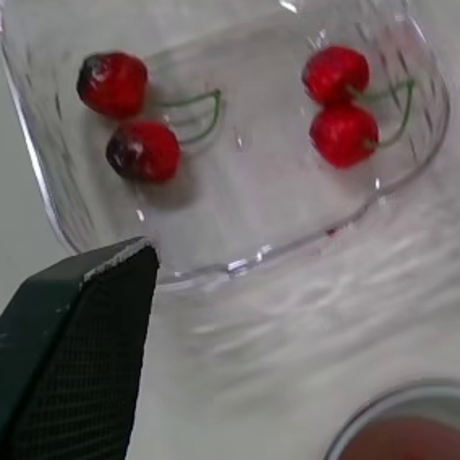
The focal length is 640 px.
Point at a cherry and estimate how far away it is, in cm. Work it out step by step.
Pixel: (114, 78)
Edge pixels: (80, 75), (144, 92)
Apparent span = √((144 - 80)² + (92 - 75)²) = 66 px
Real span ≈ 2.9 cm
Depth = focal length · real span / apparent span = 640 · 2.9 / 66 = 28.1 cm
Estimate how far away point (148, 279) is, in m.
0.096
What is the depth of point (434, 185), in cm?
29.3
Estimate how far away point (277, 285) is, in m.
0.277
